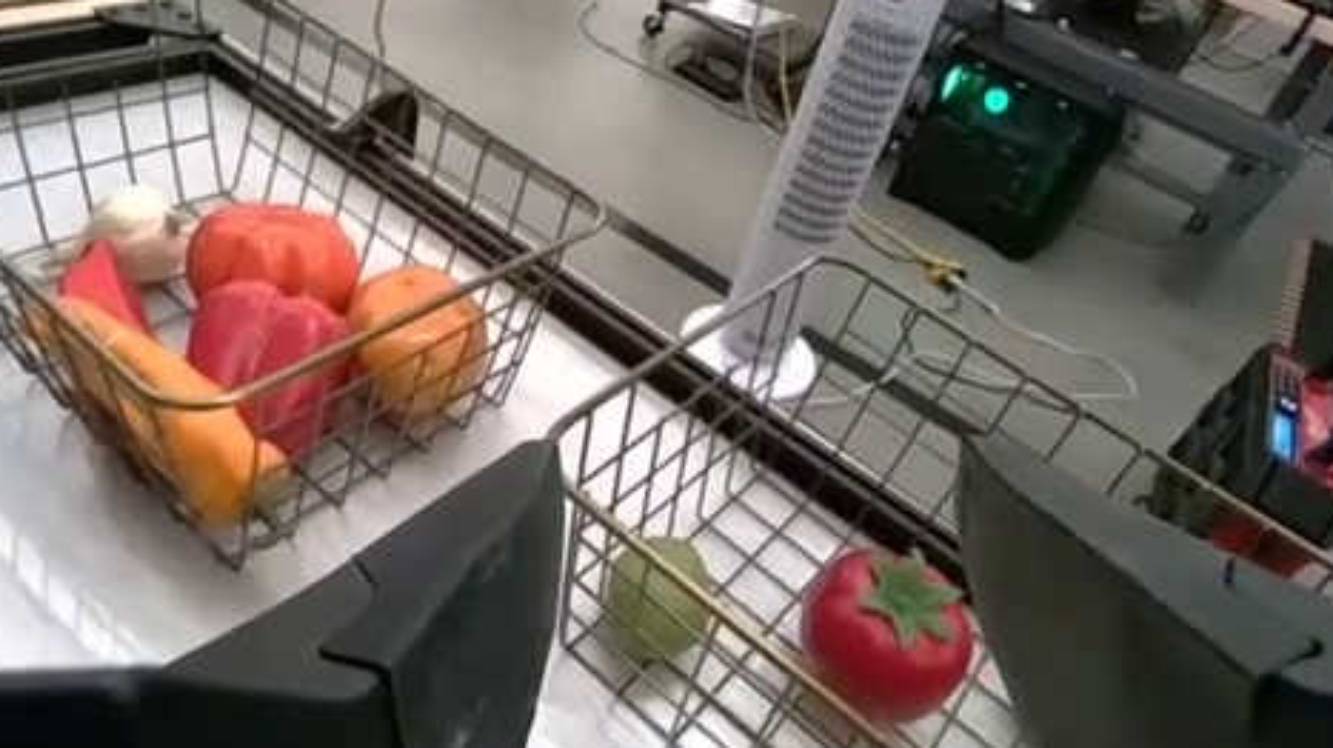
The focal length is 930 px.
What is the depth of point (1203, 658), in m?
0.064
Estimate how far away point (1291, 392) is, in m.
1.663
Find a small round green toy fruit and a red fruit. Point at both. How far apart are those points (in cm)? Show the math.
Small round green toy fruit: pixel (660, 618), depth ~ 38.5 cm
Red fruit: pixel (883, 632), depth ~ 37.5 cm
Difference across the image ~ 9.0 cm
Depth difference = 38.5 - 37.5 = 1.0 cm
Distance = sqrt(difference across the image**2 + depth difference**2) = sqrt(9.0**2 + 1.0**2) = 9.1 cm
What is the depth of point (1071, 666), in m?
0.081
